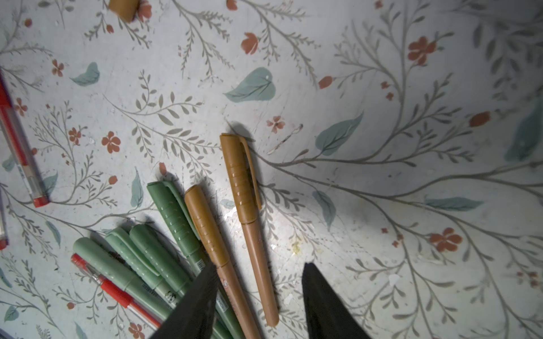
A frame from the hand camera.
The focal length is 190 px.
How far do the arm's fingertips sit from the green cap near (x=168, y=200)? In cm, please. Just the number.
8.7
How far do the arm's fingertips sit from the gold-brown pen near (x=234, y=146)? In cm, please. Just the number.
7.0
